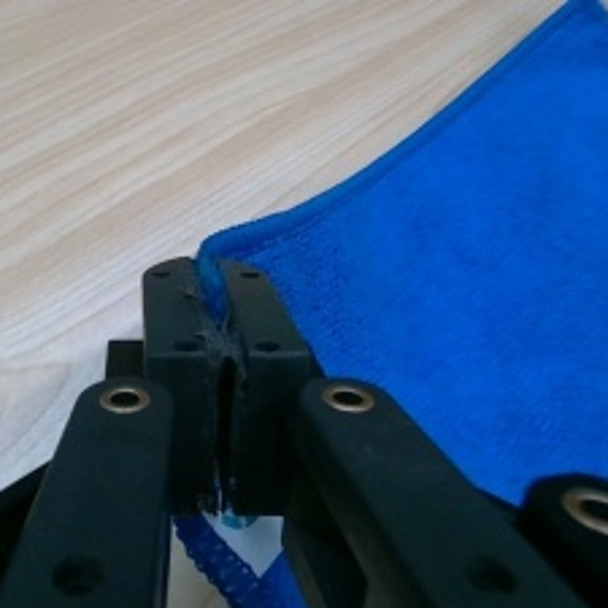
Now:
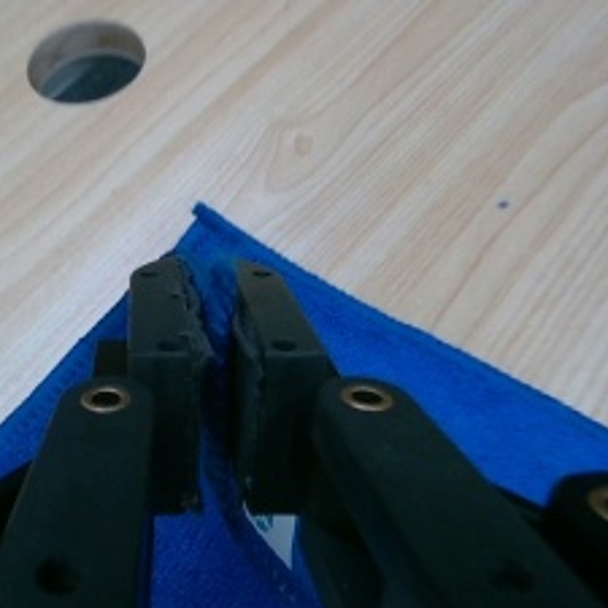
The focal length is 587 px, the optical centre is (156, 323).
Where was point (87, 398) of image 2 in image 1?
on the gripper
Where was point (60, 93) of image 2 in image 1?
out of view
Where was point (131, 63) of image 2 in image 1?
out of view
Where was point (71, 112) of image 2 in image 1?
out of view
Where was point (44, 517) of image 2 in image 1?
on the gripper
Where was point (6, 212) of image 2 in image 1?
out of view
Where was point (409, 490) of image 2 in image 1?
on the gripper
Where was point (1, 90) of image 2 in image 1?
out of view
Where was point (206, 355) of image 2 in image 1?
on the gripper
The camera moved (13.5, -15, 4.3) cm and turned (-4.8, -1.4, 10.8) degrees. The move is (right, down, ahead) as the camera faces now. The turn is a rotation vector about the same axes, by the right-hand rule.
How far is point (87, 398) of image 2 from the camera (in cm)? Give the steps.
Same point in image 1: it moves with the camera, so can't triangulate
Estimated depth: about 7.9 cm
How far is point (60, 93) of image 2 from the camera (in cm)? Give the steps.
Same point in image 1: out of view, so can't triangulate
Estimated depth: about 24.9 cm
